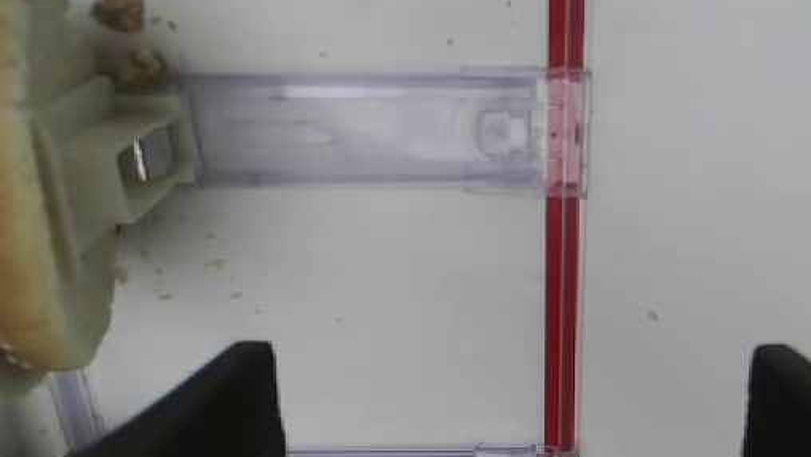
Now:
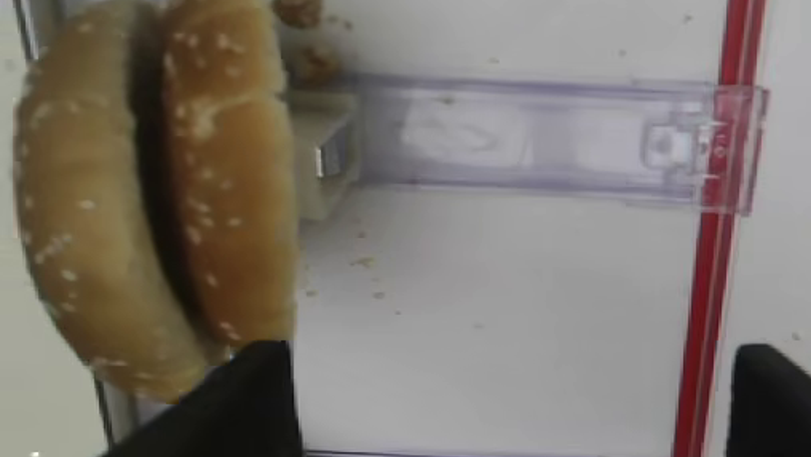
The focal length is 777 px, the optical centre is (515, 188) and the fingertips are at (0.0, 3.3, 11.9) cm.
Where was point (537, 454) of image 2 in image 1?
[409, 443]
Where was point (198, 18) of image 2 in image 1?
out of view
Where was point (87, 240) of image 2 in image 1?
out of view
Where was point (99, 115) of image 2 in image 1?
out of view
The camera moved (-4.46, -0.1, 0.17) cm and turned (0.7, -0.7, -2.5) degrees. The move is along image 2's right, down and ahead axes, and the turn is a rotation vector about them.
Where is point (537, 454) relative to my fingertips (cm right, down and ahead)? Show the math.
Same point in image 1: (409, 443)
Lens distortion: small
Corrected for the turn = (409, 443) rotated by (-0.7, 0.7, 2.5) degrees = (407, 448)
Disparity in x = 407 - 537 = -130 px
Pixels from centre = 407 - 515 = -108 px
Depth = (focal length * move right - pixels from centre * move ahead) / disparity = (777 * (-4.46) - (-108) * 0.17) / (-130) = (-3465.42 - (-18.36)) / (-130) = -3447.06 / (-130) = 26.5 cm
Right of the camera = (x - centre x) * depth / focal length = (537 - 515) * 26.5 / 777 = 0.8 cm
Down from the camera = (y - centre y) * depth / focal length = (454 - 188) * 26.5 / 777 = 9.1 cm
Offset = (right, down, depth) - fingertips = (0.8, 9.1, 26.5) - (0.0, 3.3, 11.9) = (0.8, 5.8, 14.6) cm
Would the fingertips close on that exact spot? no
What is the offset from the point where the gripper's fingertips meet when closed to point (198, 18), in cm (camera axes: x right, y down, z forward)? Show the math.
Same point in image 1: out of view, so can't triangulate
Depth by eye: about 14.8 cm
Right of the camera = (x - centre x) * depth / focal length = (198 - 515) * 14.8 / 777 = -6.0 cm
Down from the camera = (y - centre y) * depth / focal length = (18 - 188) * 14.8 / 777 = -3.2 cm
Offset = (right, down, depth) - fingertips = (-6.0, -3.2, 14.8) - (0.0, 3.3, 11.9) = (-6.0, -6.5, 2.9) cm
Would the fingertips close on that exact spot? no
